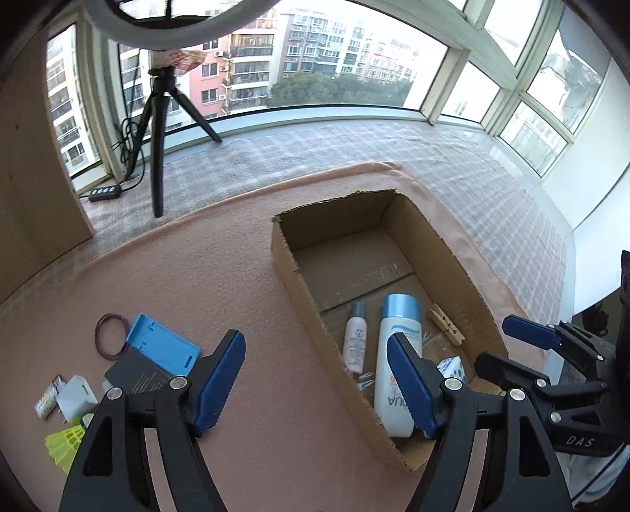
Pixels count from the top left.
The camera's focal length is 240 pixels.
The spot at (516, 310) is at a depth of 30.4 cm.
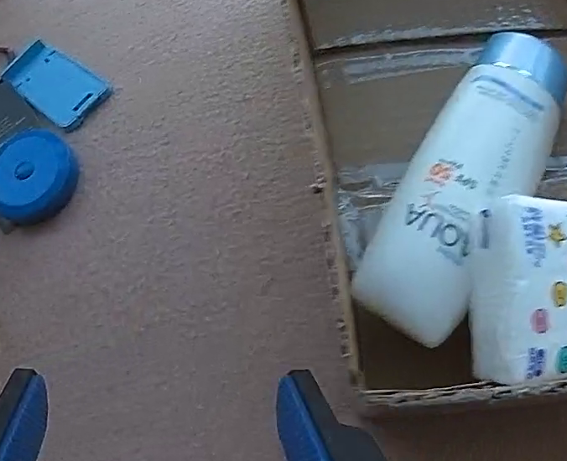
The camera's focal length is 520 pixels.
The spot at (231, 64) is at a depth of 25.5 cm.
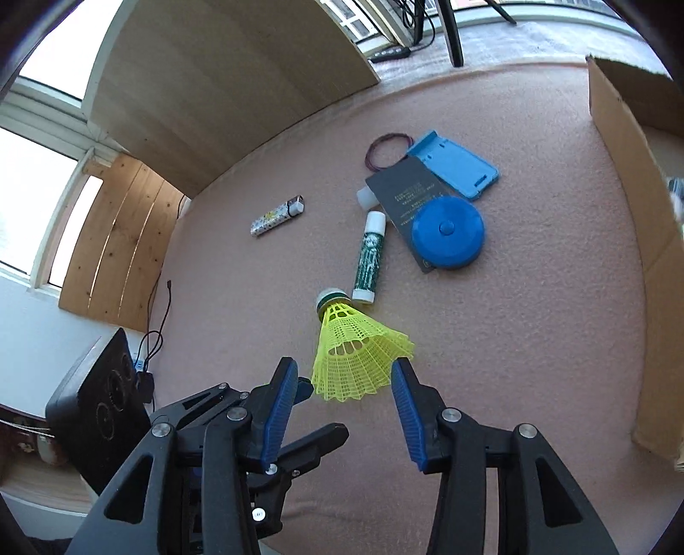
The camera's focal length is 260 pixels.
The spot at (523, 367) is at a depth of 12.2 cm.
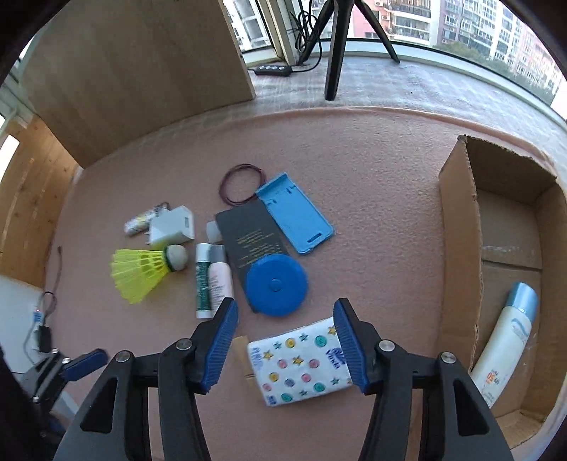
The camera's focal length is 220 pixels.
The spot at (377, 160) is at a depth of 19.4 cm.
